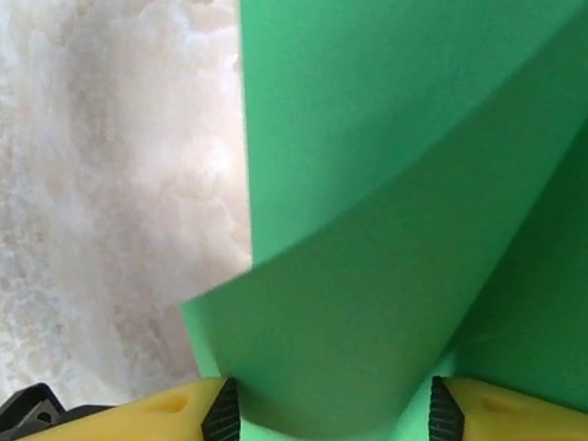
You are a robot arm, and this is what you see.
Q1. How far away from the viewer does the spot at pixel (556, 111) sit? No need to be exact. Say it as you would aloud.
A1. Seven centimetres

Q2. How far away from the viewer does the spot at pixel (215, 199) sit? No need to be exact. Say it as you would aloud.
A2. Fourteen centimetres

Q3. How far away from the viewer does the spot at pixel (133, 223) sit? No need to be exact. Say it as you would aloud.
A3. Nineteen centimetres

